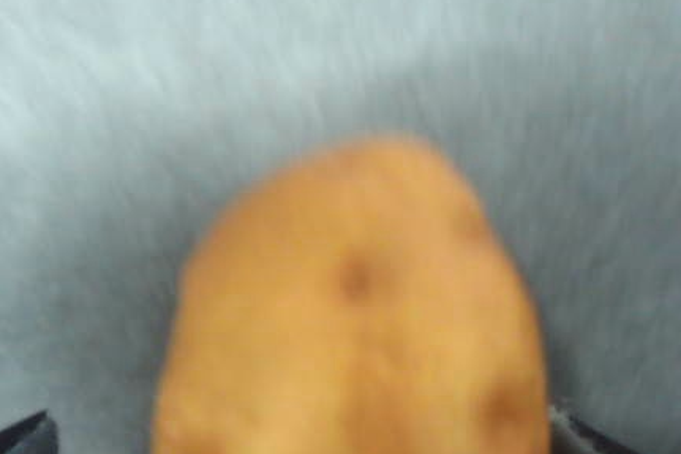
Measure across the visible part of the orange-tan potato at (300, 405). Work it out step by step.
Actual size ≈ 5.9 cm
Opposite edges: (155, 405), (547, 405)
Size in pixels = 547 - 155 = 392 px
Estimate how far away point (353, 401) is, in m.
0.091
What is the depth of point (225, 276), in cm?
10.7
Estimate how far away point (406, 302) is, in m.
0.097
